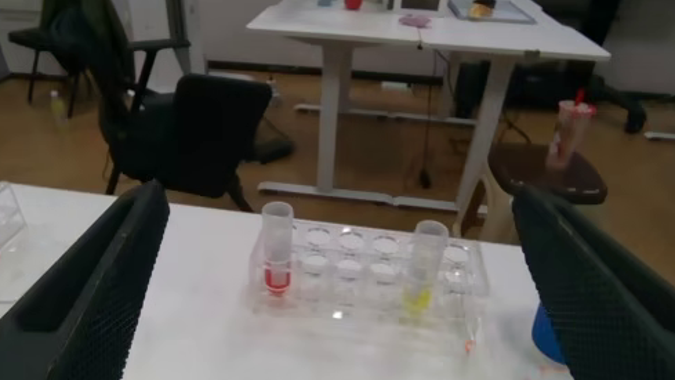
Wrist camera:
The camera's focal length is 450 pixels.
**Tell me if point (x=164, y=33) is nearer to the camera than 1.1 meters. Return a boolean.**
False

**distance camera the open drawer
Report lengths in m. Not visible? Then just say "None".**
None

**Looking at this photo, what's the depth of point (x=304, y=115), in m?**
I'd estimate 2.73 meters.

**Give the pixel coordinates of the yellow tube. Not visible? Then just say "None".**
(x=425, y=268)

